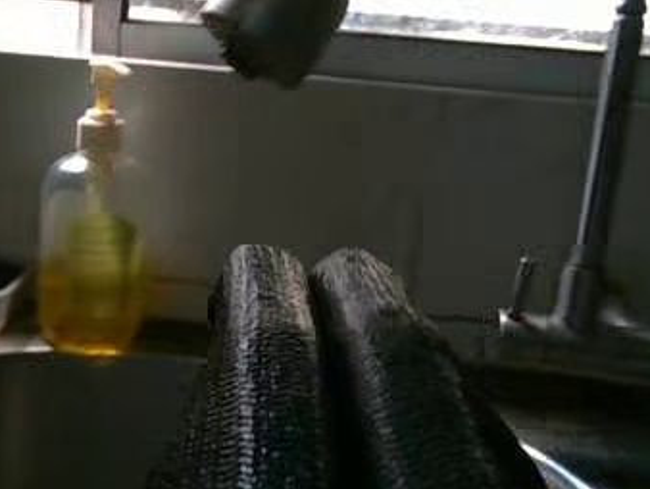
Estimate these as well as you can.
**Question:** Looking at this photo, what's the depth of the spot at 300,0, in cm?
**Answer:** 29.1

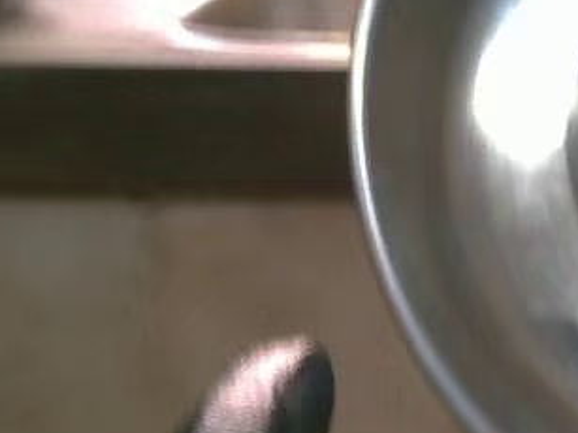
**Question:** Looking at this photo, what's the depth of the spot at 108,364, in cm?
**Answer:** 59.7

